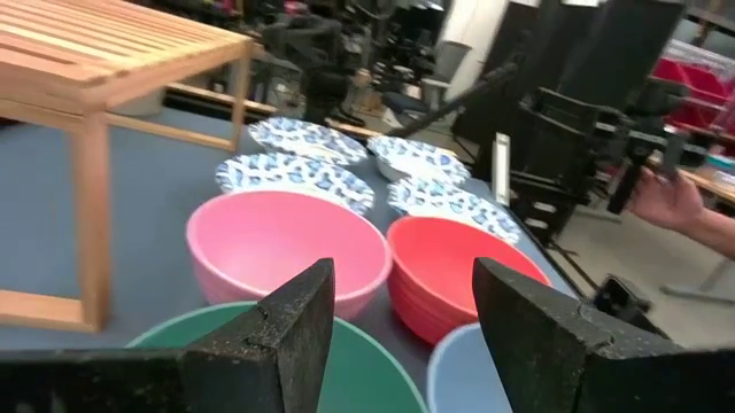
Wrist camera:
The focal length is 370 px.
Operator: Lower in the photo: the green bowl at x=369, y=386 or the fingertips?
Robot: the green bowl at x=369, y=386
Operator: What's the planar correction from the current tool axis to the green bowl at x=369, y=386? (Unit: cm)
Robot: 1.1 left, 11.2 down
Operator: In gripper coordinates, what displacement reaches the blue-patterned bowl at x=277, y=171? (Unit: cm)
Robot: 13.6 left, 6.5 down, 38.4 forward
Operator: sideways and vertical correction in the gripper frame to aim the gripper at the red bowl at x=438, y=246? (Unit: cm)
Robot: 5.8 right, 11.0 down
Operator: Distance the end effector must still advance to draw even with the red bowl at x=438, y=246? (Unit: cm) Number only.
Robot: 25.0
